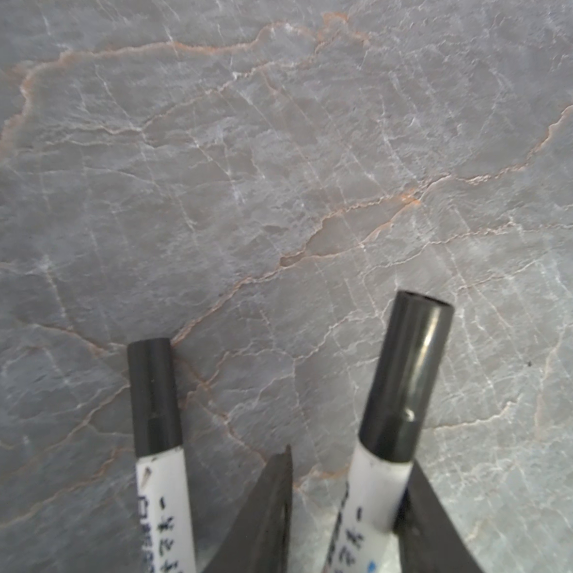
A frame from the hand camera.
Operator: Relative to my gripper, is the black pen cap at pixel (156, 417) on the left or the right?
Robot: left
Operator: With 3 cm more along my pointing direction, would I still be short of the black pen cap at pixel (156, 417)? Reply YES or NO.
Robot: NO
